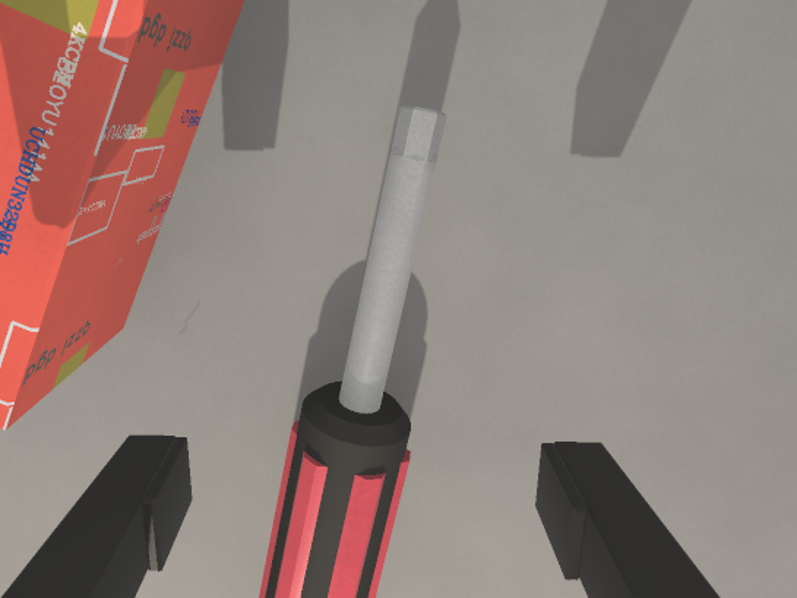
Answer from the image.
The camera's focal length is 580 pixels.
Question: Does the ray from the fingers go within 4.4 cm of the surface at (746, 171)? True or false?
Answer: False

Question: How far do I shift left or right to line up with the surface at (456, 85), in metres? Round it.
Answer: 0.02 m right, more or less.

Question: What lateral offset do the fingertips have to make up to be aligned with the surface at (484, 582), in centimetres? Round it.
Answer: My estimate is 3 cm right.

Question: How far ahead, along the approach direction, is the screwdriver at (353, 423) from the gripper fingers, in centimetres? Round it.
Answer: 2 cm.

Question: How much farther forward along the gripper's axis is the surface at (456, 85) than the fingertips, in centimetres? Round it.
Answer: 5 cm along the approach axis.

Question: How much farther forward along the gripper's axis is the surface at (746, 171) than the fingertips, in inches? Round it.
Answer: Approximately 2 in.

